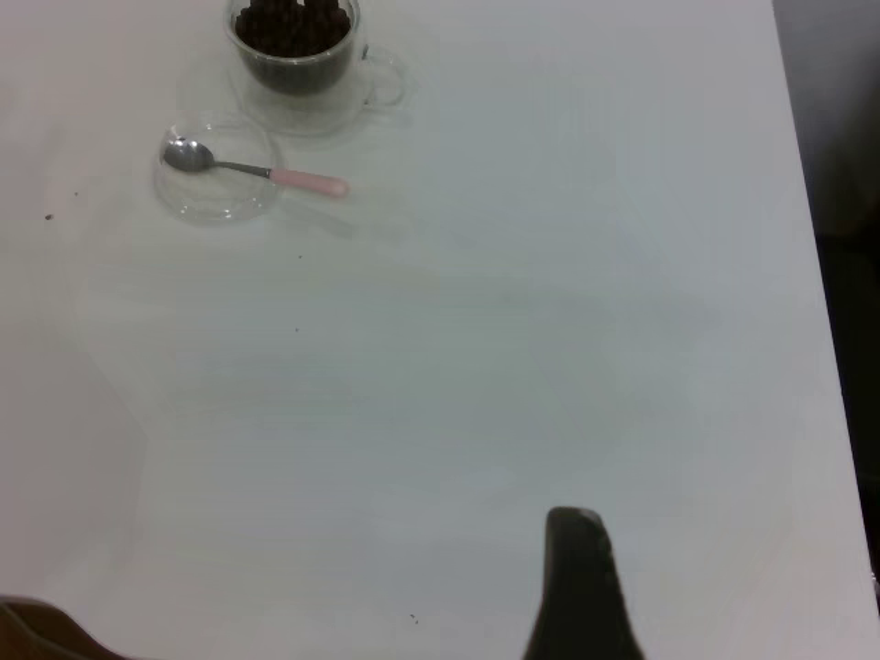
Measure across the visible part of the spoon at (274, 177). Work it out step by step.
True size: about 12.7 cm
Edges: (164, 150), (344, 195)
Size in pixels = sqrt((344 - 164)^2 + (195 - 150)^2) = 186 px
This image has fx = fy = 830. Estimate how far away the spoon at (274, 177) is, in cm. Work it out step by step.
Distance from the camera = focal length * true size / size in pixels = 830 * 12.7 / 186 = 56.7 cm
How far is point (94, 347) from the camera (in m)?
0.509
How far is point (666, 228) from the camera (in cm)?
57.2
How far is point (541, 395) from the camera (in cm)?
50.8
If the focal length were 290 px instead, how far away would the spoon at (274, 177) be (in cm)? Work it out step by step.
Distance from the camera = focal length * true size / size in pixels = 290 * 12.7 / 186 = 19.8 cm
